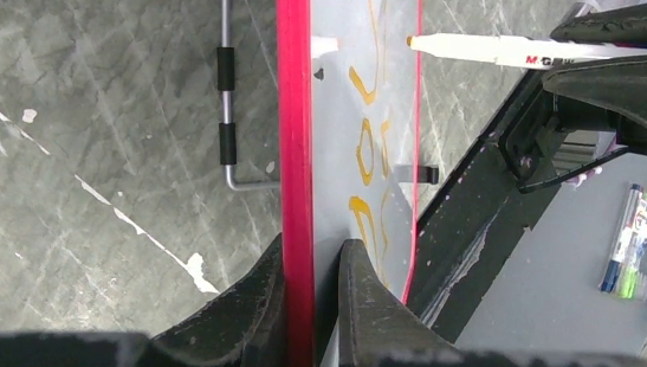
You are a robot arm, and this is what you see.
quick check: pixel (x=37, y=319) or pixel (x=517, y=147) closer to cam? Pixel (x=37, y=319).
What's the depth of pixel (x=499, y=229) in this frame? No need to be exact. Approx. 0.49 meters.
Depth estimate for pixel (x=101, y=141), please. No need to be exact. Approx. 0.29 meters.
So how far away from us is pixel (x=208, y=24) in this picture? No need to be exact. Approx. 0.31 meters.
is the camera less than 0.2 meters away from pixel (x=438, y=289)
(Y/N) N.
I'm wondering how far pixel (x=101, y=141) is from pixel (x=517, y=147). No need to be exact. Approx. 0.36 meters.
the depth at pixel (x=607, y=56)? No need to be exact. Approx. 0.16 meters.
